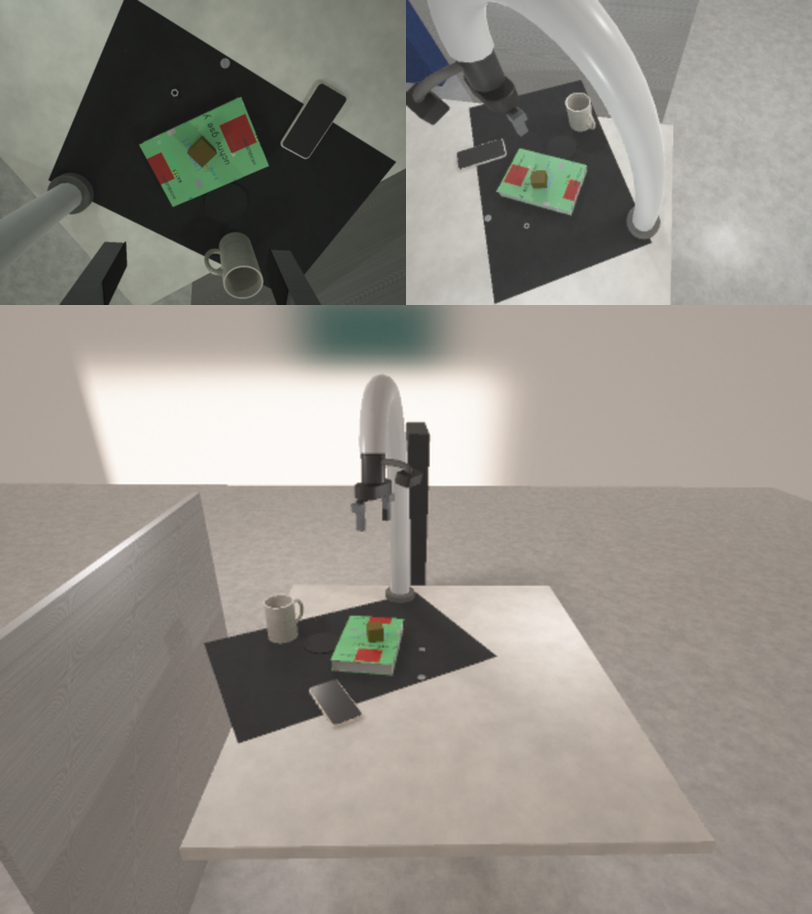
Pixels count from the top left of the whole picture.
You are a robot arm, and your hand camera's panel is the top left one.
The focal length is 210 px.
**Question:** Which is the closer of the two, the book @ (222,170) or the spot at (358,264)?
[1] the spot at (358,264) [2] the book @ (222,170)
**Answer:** 2

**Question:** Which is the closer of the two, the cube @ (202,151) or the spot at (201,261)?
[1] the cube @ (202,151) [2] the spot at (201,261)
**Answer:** 1

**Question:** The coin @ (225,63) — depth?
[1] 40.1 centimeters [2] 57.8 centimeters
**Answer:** 1

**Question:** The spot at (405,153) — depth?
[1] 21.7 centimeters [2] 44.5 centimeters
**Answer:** 2

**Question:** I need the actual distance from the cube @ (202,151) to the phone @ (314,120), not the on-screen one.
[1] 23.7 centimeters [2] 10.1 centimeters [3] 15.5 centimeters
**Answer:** 1

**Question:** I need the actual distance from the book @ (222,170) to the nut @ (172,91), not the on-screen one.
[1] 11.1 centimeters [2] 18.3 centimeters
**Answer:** 2

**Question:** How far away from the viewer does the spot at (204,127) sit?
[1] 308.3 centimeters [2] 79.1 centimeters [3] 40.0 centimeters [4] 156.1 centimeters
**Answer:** 3

